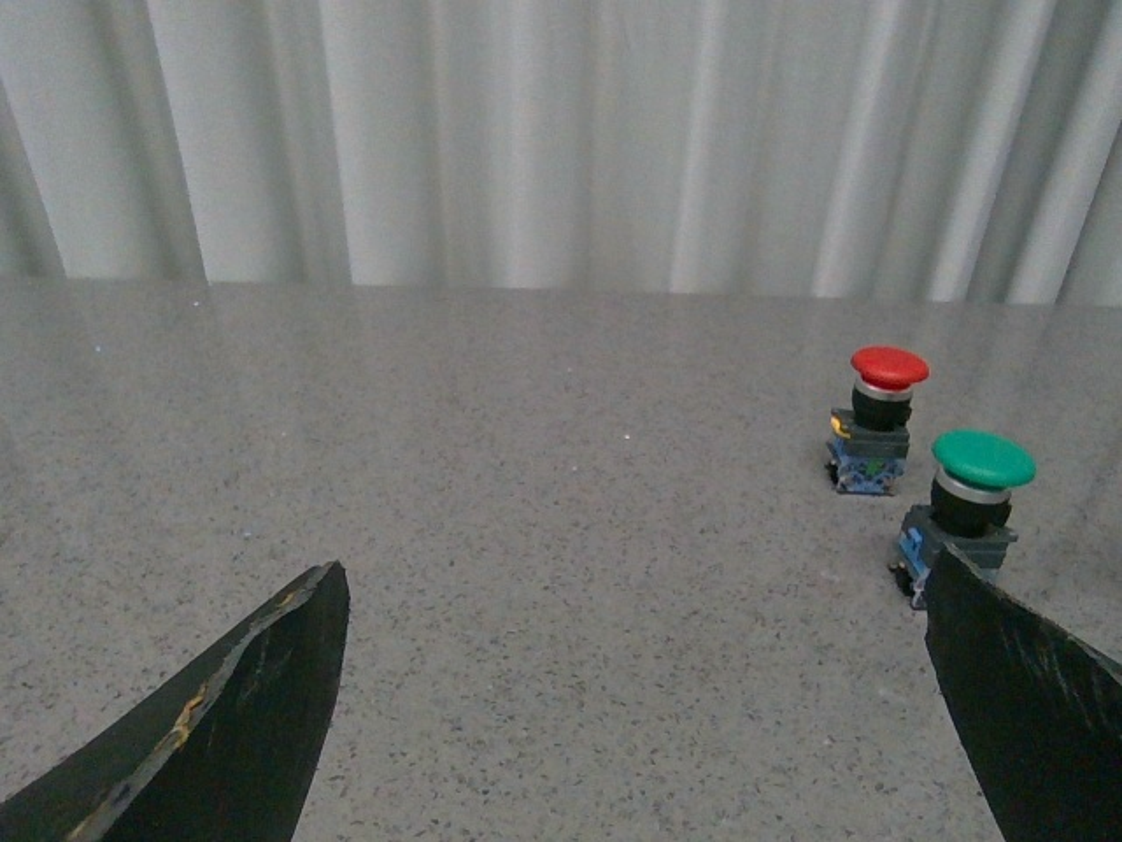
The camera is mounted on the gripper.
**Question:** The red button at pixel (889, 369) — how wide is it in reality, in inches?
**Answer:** Approximately 1.4 in.

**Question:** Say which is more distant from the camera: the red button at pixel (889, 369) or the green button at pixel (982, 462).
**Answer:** The red button.

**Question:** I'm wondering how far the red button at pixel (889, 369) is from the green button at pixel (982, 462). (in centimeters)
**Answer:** Approximately 8.8 cm.

